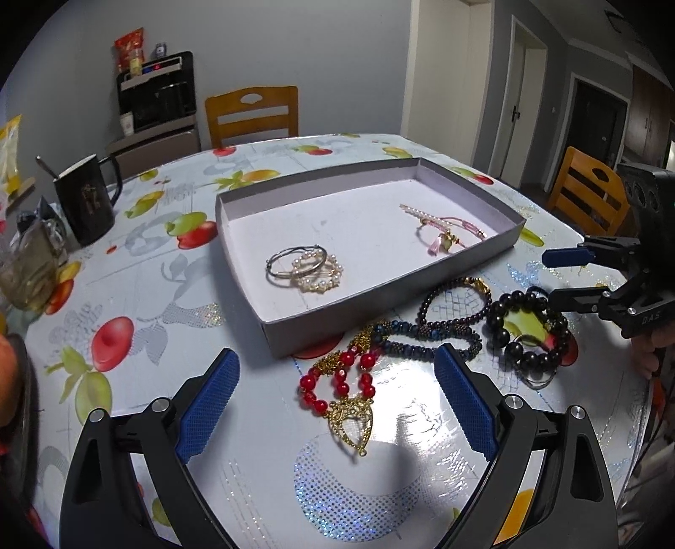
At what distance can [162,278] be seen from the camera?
0.202 meters

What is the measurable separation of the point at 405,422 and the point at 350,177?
0.283 meters

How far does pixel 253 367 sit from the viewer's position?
14.9cm

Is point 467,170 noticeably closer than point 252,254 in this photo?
No

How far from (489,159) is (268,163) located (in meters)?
2.595

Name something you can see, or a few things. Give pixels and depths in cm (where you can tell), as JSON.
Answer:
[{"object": "dark blue beaded strand", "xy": [422, 337]}, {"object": "pearl clip", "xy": [421, 214], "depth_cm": 28.1}, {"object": "gold heart pendant", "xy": [342, 411], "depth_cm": 13.0}, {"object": "table", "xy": [139, 296], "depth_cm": 18.5}]

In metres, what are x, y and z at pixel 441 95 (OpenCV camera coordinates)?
(0.793, -1.417, 1.514)

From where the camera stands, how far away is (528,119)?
2059 millimetres

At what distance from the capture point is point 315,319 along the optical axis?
14.3 centimetres

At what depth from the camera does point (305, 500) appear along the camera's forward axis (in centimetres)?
9.3

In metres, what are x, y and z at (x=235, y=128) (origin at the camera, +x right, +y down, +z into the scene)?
(-0.441, -0.651, 0.923)

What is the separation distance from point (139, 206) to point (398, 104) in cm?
165.2

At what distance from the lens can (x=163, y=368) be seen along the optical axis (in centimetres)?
14.0

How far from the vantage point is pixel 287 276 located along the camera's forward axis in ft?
0.666

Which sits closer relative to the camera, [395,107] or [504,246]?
[504,246]

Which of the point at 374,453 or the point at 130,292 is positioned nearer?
the point at 374,453

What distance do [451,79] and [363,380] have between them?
227.1 centimetres

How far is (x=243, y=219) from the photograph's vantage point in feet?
0.882
